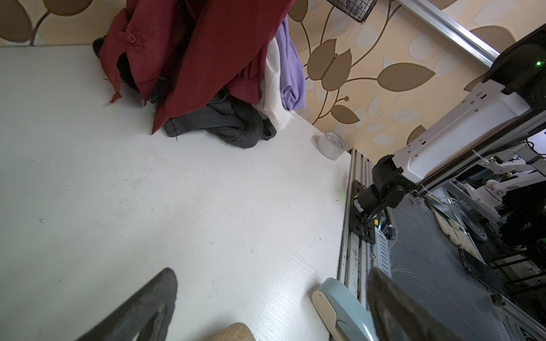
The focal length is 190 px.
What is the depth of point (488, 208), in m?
1.027
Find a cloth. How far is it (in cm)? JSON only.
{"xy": [270, 107], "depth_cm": 37.8}
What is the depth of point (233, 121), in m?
0.441
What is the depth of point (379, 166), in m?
0.470
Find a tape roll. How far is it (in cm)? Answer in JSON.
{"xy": [330, 143], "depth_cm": 59.3}
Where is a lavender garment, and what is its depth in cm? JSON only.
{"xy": [293, 77], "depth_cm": 37.8}
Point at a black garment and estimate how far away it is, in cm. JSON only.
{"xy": [228, 117], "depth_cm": 43.8}
